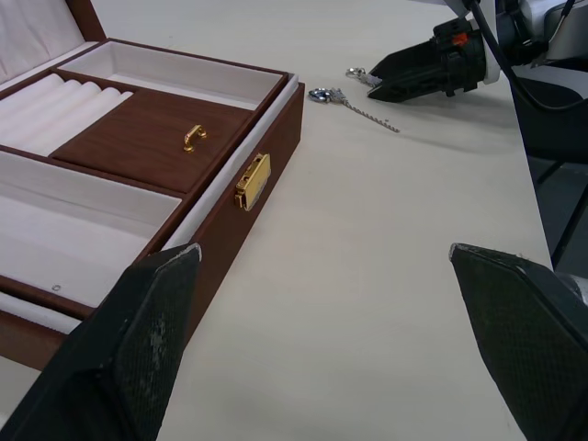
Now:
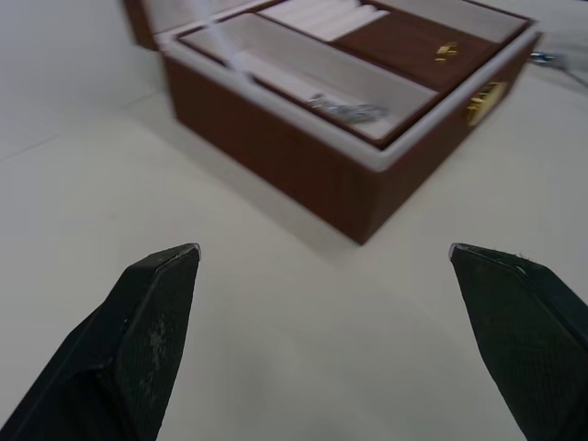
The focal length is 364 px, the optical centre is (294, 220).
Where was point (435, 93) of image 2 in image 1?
[182, 200]
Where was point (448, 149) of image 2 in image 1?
[234, 240]
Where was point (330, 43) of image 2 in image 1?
[49, 159]
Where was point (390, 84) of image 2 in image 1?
[131, 200]
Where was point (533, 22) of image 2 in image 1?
[290, 76]
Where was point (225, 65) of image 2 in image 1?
out of view
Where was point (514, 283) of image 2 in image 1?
on the gripper
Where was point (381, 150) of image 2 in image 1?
hidden
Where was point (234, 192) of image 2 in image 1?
out of view
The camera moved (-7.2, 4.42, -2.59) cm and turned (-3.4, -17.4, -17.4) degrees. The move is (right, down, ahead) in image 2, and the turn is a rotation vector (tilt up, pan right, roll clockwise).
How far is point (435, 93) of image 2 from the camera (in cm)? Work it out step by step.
Same point in image 1: (182, 200)
Lens distortion: small
Without the rotation = (182, 200) rotated by (3.4, 17.4, 17.4) degrees = (308, 165)
Shift in x = 308 - 435 = -127 px
Pixels from centre = 308 - 294 = 14 px
Depth = (focal length * move right - pixels from centre * move ahead) / shift = (364 * (-7.2) - 14 * (-2.59)) / (-127) = (-2620.8 - (-36.26)) / (-127) = -2584.54 / (-127) = 20.4 cm
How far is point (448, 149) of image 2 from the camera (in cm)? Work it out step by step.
Same point in image 1: (234, 240)
Lens distortion: small
Without the rotation = (234, 240) rotated by (3.4, 17.4, 17.4) degrees = (344, 216)
Shift in x = 344 - 448 = -104 px
Pixels from centre = 344 - 294 = 50 px
Depth = (focal length * move right - pixels from centre * move ahead) / shift = (364 * (-7.2) - 50 * (-2.59)) / (-104) = (-2620.8 - (-129.5)) / (-104) = -2491.3 / (-104) = 24.0 cm
